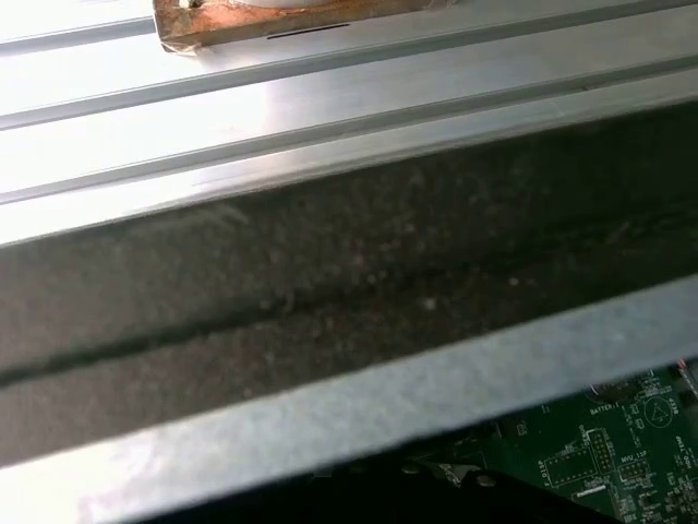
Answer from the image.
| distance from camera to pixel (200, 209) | 3 cm |
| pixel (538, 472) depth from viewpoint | 17 cm |
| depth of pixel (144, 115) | 21 cm |
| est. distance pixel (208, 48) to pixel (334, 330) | 23 cm |
